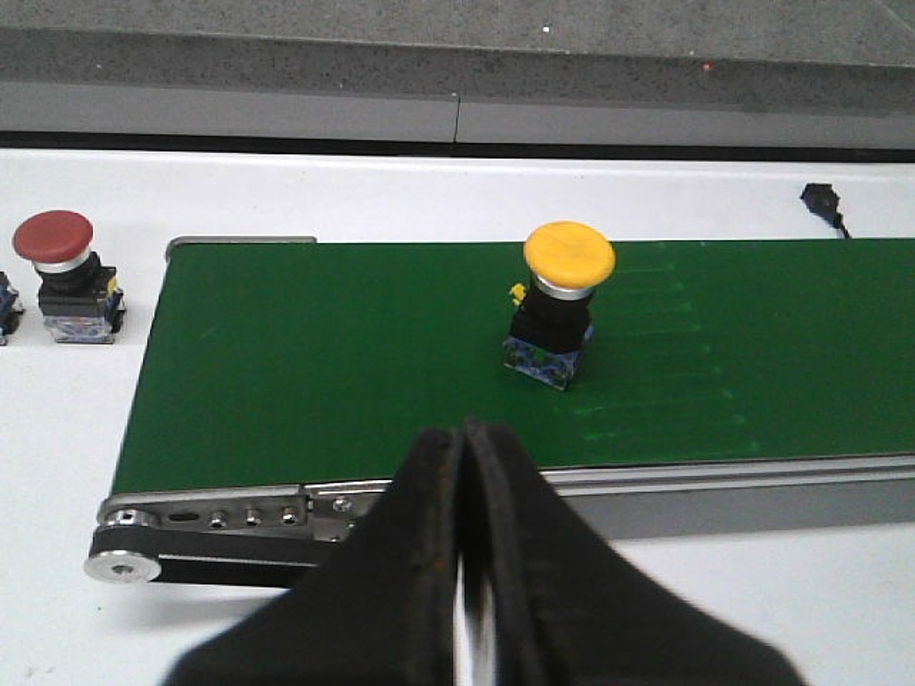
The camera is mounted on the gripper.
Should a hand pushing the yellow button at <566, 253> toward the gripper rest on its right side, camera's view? yes
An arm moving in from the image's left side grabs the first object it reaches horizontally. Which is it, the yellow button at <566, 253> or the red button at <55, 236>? the red button
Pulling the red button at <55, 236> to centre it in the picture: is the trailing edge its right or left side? left
